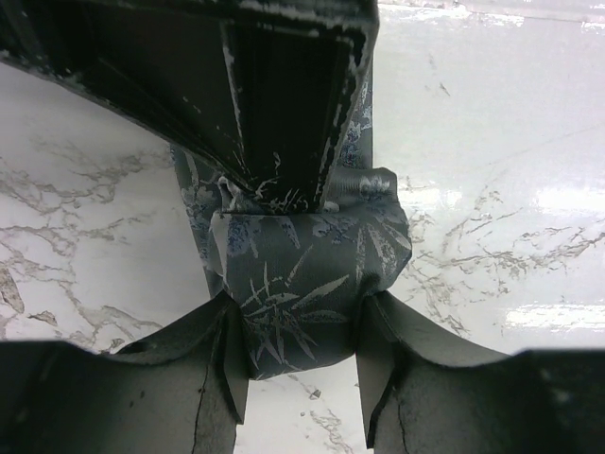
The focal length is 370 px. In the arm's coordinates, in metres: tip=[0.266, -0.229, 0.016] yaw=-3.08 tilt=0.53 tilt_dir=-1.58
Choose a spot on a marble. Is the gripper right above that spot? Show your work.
Marble: pixel (490, 89)
Spot straight below the gripper: (303, 274)
Error right in the picture: about 0.072 m
Error up in the picture: about 0.070 m
Picture right, in the arm's axes = (cos(yaw), sin(yaw)) = (cos(-3.08), sin(-3.08)) = (-0.998, -0.062)
Picture up, in the arm's axes = (-sin(yaw), cos(yaw)) = (0.062, -0.998)
Move = error right * picture right + error up * picture up = 0.072 * (-0.998, -0.062) + 0.070 * (0.062, -0.998) = (-0.068, -0.074) m
New position = tip + move = (0.266, -0.229) + (-0.068, -0.074) = (0.198, -0.303) m
Length of the move = sqrt((-0.068)^2 + (-0.074)^2) = 0.100 m
Lined up (within 0.02 m)? 0.100 >= 0.02, so no
